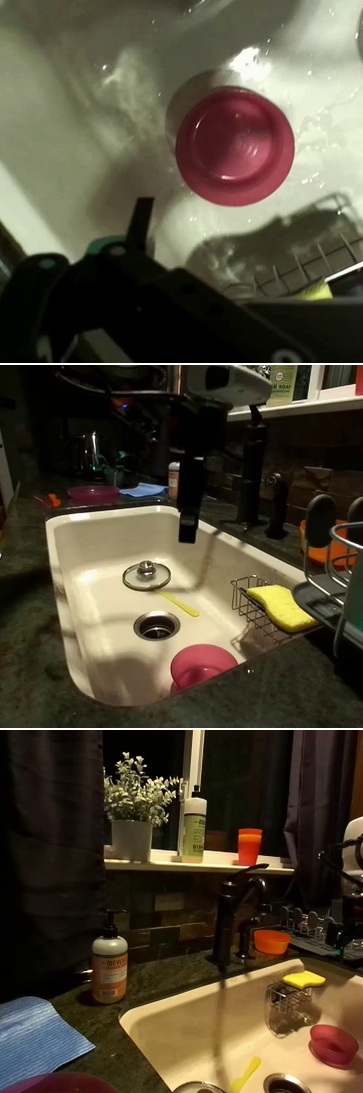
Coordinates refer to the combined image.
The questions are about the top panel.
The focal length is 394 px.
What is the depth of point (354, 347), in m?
0.08
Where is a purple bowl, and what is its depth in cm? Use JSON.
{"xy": [234, 145], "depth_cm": 42.0}
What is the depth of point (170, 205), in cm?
46.3
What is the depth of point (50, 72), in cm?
36.3
